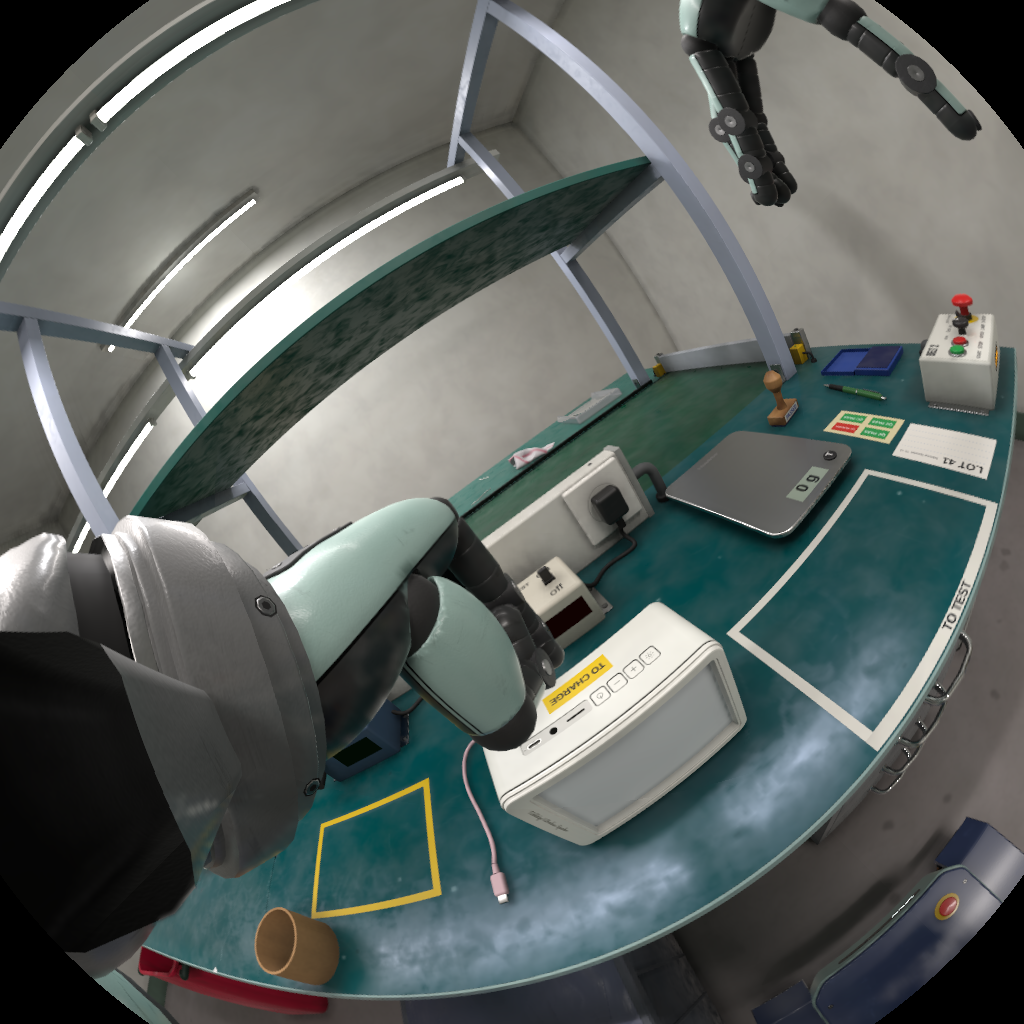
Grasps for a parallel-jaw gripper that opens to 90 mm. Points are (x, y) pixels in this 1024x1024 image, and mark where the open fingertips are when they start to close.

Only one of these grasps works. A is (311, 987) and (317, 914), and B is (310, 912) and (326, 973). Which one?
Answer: A

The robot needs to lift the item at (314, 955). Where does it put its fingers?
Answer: [[312, 988], [318, 914]]

